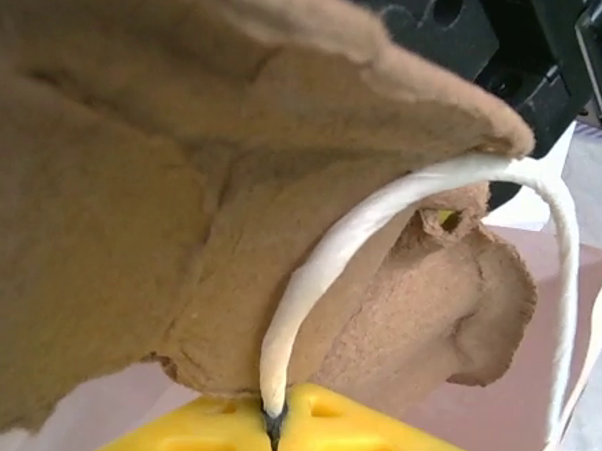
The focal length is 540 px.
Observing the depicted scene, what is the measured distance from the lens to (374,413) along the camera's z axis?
0.080m

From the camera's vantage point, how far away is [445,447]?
7.1 centimetres

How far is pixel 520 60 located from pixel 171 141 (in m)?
0.072

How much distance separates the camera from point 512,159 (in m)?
0.075

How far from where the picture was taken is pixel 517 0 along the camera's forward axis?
0.084 m

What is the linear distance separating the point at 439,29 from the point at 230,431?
65mm

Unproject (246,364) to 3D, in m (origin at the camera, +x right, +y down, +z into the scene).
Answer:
(-0.008, 0.019, 0.075)

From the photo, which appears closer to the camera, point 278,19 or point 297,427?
point 278,19

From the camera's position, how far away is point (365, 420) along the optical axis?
7.7 cm

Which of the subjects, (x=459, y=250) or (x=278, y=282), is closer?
(x=278, y=282)

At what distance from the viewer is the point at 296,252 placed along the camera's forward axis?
6.7 centimetres

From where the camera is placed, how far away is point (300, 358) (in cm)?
8.2

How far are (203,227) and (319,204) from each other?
1.4 centimetres

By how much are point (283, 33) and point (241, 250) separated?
0.028 m

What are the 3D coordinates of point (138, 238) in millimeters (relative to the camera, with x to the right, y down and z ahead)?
(-17, 1, 55)

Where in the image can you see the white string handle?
(322,279)

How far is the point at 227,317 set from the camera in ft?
0.228

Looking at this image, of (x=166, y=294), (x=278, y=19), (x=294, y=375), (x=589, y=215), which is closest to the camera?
(x=278, y=19)
